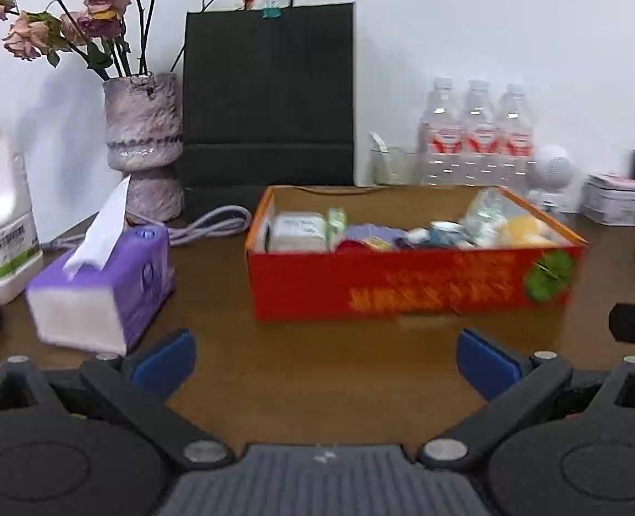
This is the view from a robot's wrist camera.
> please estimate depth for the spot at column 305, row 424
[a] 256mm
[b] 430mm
a
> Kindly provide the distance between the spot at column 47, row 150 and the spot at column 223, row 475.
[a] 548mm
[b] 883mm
b
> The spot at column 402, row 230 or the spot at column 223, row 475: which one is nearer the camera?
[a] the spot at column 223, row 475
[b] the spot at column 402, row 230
a
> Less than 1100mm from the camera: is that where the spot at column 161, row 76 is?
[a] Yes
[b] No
a
